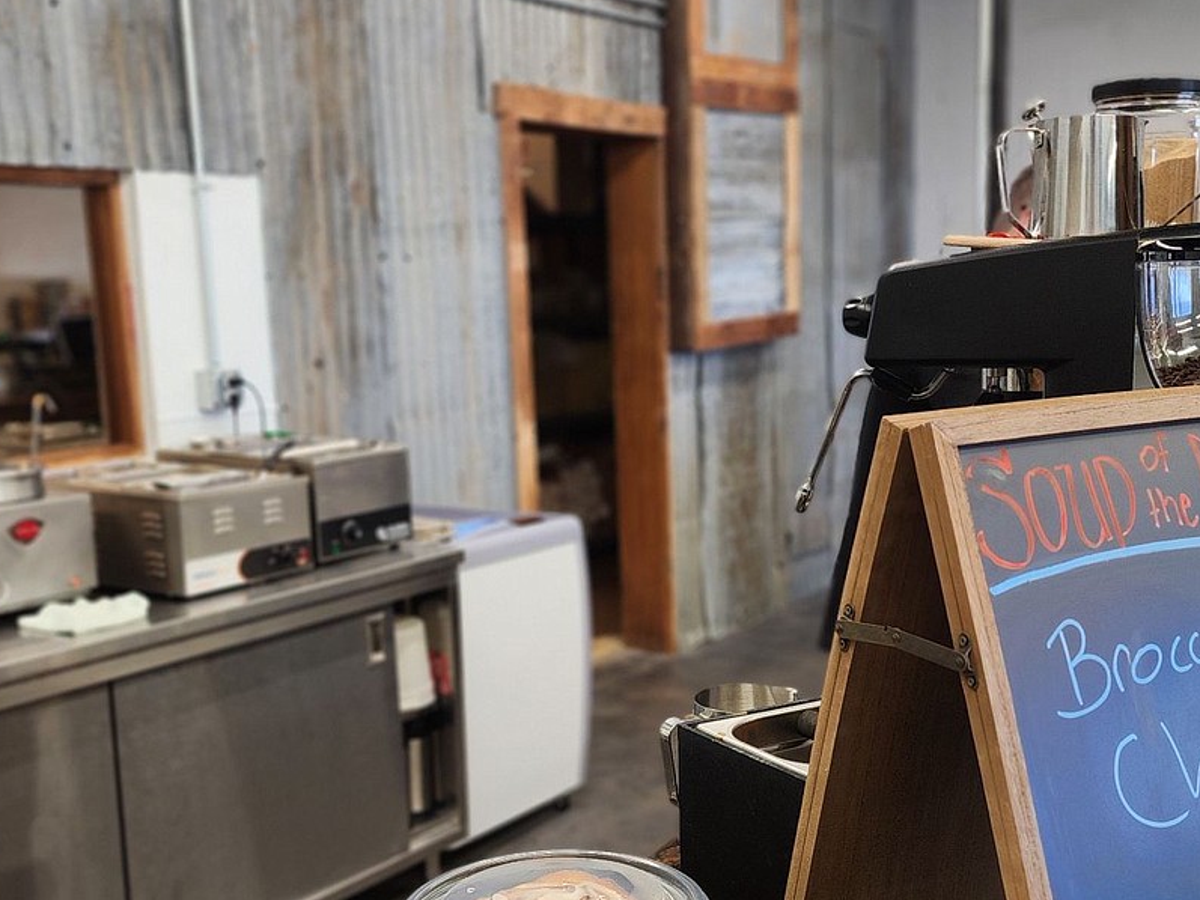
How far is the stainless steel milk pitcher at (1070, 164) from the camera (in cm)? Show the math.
Edges: (996, 160), (1141, 160)
Physical span ≈ 14.7 cm
Apparent span = 1141 - 996 = 145 px
Focal length ≈ 1500 px
Distance = focal length × physical span / apparent span = 1500 × 14.7 / 145 = 152.1 cm
